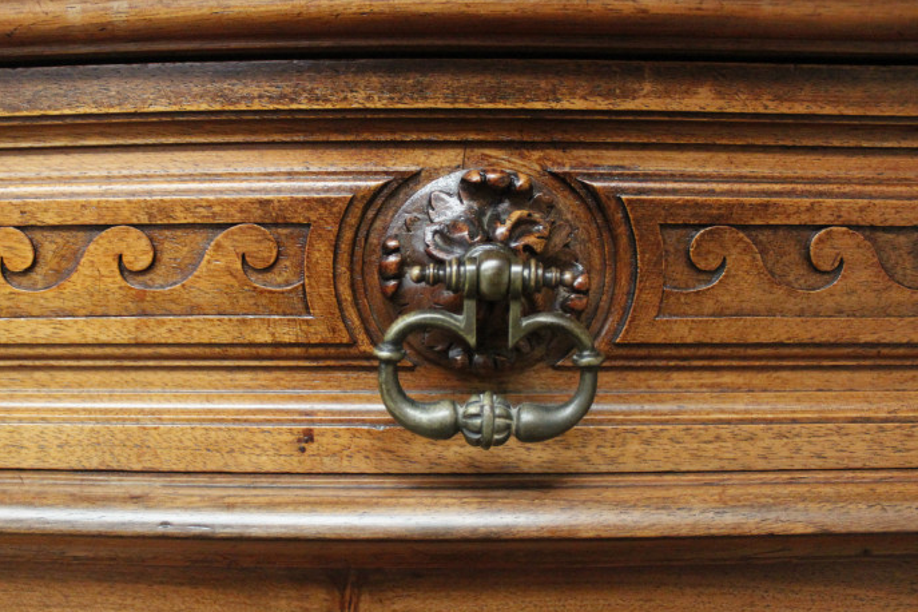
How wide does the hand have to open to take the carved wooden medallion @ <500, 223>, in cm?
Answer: 7.5
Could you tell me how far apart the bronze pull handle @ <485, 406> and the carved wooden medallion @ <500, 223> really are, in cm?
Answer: 6.2
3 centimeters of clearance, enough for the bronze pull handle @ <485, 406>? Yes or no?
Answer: no
